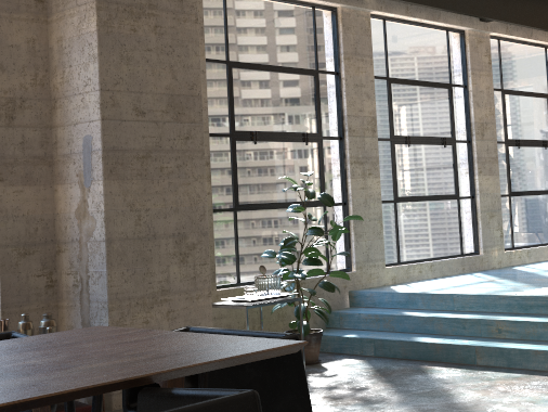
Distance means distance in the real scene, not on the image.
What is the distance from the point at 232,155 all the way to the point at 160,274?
1726 millimetres

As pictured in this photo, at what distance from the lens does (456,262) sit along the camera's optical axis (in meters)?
10.3

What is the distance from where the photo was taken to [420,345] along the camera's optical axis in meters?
7.62

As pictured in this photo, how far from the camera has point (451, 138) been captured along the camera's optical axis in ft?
34.4

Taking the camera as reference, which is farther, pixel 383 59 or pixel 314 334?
pixel 383 59

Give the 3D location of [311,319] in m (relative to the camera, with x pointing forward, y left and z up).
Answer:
(8.63, -0.33, -1.00)

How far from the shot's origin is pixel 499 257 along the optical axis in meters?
11.0

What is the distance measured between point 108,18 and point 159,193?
1246 millimetres

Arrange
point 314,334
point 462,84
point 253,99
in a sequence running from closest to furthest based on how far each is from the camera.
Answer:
point 314,334
point 253,99
point 462,84

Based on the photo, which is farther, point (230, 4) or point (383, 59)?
point (383, 59)

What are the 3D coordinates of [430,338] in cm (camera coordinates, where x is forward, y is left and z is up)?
(775, -125, -105)

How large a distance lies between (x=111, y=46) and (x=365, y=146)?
3520 millimetres

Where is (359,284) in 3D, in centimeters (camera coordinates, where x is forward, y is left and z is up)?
(913, -80, -74)

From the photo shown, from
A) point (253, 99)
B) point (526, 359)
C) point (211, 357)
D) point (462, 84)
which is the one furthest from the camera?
point (462, 84)

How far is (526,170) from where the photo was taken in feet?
38.3

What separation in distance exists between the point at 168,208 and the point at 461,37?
5.29 meters

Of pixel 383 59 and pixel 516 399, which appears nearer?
pixel 516 399

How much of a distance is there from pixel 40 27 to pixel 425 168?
479 centimetres

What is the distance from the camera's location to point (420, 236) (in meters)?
10.0

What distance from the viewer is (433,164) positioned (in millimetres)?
10240

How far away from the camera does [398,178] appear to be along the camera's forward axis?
32.1 feet

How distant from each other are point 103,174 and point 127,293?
0.81 m

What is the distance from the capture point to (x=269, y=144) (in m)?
8.44
